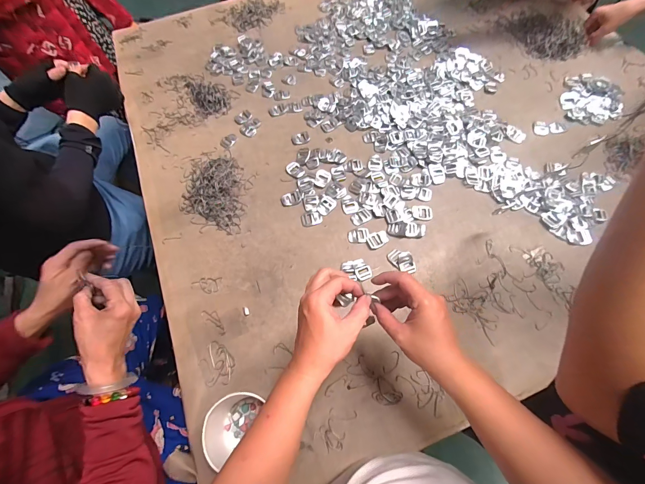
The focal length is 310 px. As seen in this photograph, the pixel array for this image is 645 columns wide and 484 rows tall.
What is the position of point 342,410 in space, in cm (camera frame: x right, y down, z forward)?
(3.0, 25.4, 46.6)

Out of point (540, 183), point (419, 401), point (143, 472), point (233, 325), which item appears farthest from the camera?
point (540, 183)

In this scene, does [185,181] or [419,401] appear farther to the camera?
[185,181]

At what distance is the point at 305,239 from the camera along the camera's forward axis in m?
0.586

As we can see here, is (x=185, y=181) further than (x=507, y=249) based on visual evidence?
Yes

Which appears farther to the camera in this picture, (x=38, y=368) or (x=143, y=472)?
(x=38, y=368)

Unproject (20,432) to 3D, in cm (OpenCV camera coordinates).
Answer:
(-34.2, 21.6, 34.8)

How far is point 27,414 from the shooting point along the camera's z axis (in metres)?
0.367

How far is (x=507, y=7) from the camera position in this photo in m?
0.845

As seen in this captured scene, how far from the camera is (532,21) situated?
2.627ft

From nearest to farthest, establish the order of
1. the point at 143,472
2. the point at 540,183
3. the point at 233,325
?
the point at 143,472
the point at 233,325
the point at 540,183

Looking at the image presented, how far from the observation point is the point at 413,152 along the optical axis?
65.1 centimetres

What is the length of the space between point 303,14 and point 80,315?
0.910 meters

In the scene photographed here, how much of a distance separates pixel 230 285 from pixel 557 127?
2.482 feet

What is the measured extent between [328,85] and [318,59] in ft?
0.326

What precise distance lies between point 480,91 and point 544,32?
0.816 feet

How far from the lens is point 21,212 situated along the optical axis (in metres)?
0.498

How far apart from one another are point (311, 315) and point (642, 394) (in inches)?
10.69

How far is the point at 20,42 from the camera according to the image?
0.752 meters

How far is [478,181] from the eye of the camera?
2.013 feet

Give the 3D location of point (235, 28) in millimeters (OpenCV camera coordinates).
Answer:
(-244, -595, 857)

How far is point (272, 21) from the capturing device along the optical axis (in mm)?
861

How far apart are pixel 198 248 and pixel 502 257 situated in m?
0.563
